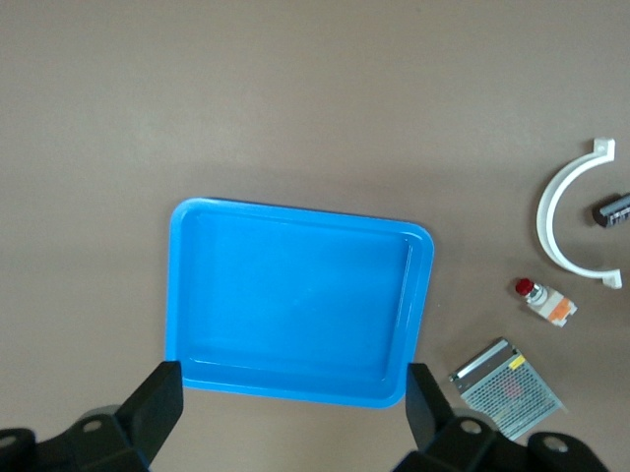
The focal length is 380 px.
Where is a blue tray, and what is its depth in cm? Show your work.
Pixel: (296, 304)
Endpoints: (168, 289), (421, 317)
Apparent size = √((421 - 168)² + (317 - 289)²) = 255 px
True size ≈ 33.6 cm
Depth = focal length · true size / apparent size = 380 · 33.6 / 255 = 50.1 cm
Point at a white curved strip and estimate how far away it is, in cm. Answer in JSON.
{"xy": [602, 154], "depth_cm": 47.2}
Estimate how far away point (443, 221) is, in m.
0.51
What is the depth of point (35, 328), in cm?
53.3
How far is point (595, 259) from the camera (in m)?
0.52
